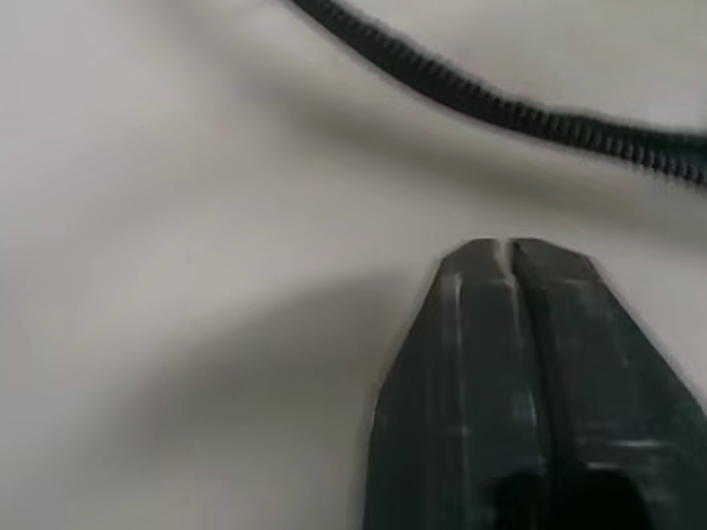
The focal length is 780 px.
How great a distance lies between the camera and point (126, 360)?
0.118 metres

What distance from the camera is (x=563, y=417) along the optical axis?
0.063 meters

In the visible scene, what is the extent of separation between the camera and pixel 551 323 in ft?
0.232

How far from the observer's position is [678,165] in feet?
0.362

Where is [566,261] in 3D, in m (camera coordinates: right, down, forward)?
(0.023, 0.000, 0.082)

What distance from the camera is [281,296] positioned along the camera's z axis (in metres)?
0.119

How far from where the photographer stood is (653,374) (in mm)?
66

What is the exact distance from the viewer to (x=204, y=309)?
12.0 cm

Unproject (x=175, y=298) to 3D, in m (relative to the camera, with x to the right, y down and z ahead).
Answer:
(-0.027, 0.005, 0.121)

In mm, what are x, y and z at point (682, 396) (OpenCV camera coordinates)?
(28, 11, 65)

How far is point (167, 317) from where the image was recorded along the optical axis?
120 millimetres

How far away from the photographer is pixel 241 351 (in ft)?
0.380
